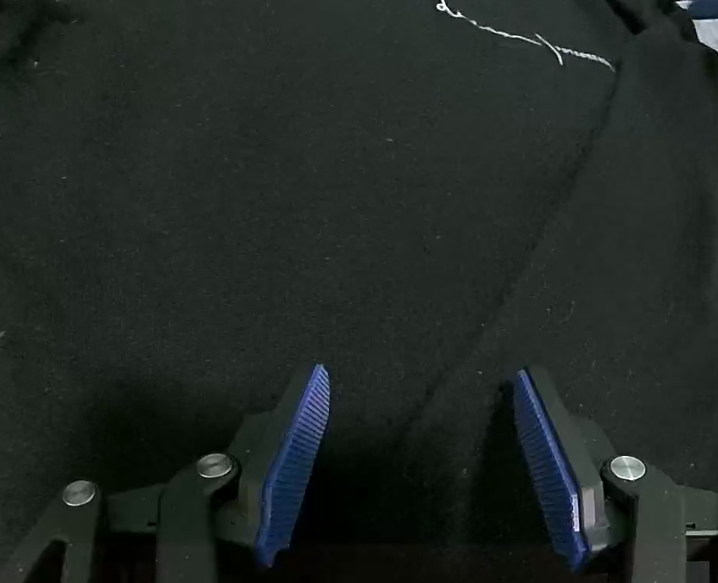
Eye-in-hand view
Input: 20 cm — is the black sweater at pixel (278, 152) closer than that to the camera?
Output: yes
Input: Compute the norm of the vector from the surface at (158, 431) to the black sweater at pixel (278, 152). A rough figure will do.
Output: 8 cm
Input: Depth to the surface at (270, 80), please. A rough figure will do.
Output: 14 cm
